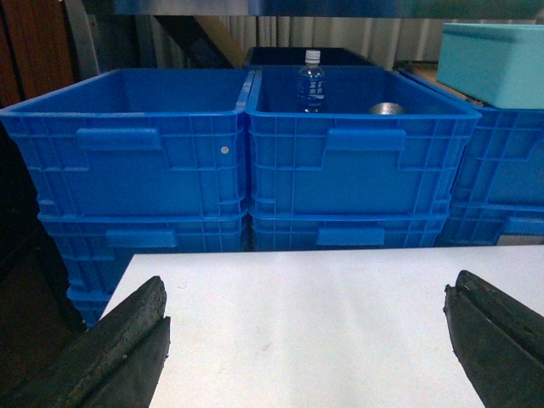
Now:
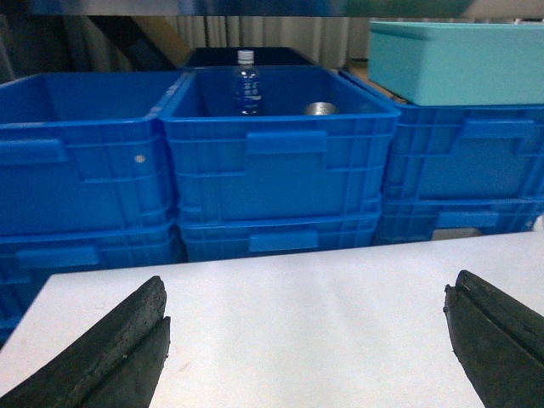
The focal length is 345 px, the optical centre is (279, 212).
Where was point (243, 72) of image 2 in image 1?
[309, 71]
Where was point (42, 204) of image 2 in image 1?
[132, 188]
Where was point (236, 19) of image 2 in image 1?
[288, 19]
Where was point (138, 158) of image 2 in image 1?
[223, 149]
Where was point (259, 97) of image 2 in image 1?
[322, 96]
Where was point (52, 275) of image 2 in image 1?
[135, 255]
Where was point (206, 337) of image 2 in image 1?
[283, 322]
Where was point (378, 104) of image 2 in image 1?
[454, 106]
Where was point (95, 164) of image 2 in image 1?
[184, 153]
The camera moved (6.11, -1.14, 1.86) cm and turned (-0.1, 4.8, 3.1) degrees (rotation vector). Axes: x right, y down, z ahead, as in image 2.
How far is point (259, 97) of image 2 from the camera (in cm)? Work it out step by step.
In image 1: (322, 96)
Lens distortion: small
Without the rotation = (322, 96) rotated by (0.1, -4.8, -3.1) degrees = (287, 95)
Disparity in x = 287 - 259 = 28 px
Pixels from centre = 287 - 279 = 8 px
Depth = (focal length * move right - pixels from centre * move ahead) / disparity = (345 * 6.11 - 8 * 1.86) / 28 = (2107.95 - 14.88) / 28 = 2093.07 / 28 = 74.8 cm
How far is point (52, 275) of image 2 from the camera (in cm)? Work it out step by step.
In image 1: (135, 255)
Lens distortion: small
Without the rotation = (135, 255) rotated by (0.1, -4.8, -3.1) degrees = (102, 265)
Disparity in x = 102 - 52 = 50 px
Pixels from centre = 102 - 279 = -177 px
Depth = (focal length * move right - pixels from centre * move ahead) / disparity = (345 * 6.11 - (-177) * 1.86) / 50 = (2107.95 - (-329.22)) / 50 = 2437.17 / 50 = 48.7 cm
